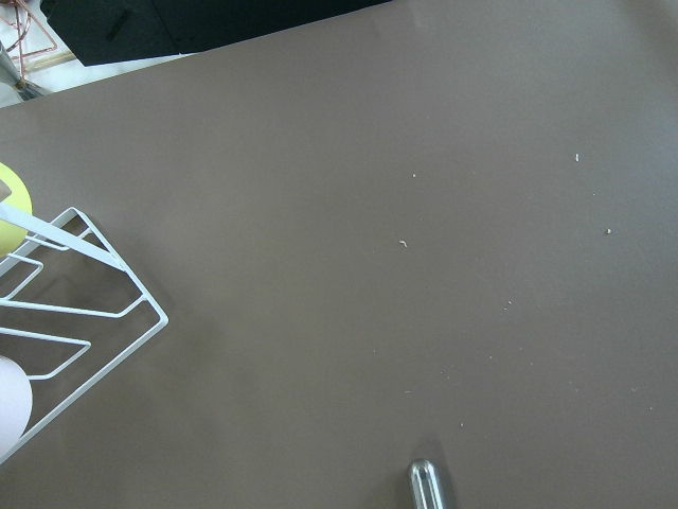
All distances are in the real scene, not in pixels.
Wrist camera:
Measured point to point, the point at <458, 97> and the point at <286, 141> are 6.5 inches apart.
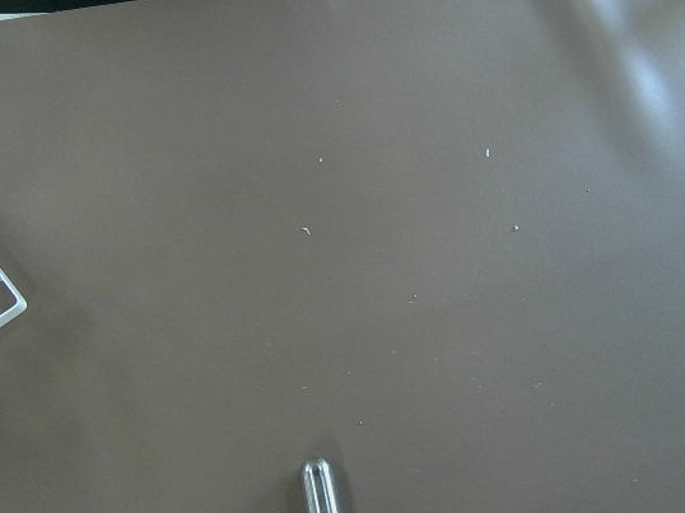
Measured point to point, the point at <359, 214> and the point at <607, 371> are 9.4 inches apart.
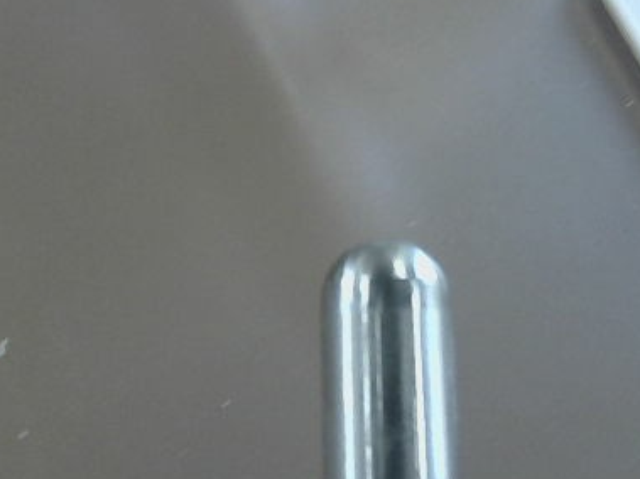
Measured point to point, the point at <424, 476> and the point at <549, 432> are 13.0 inches apart.
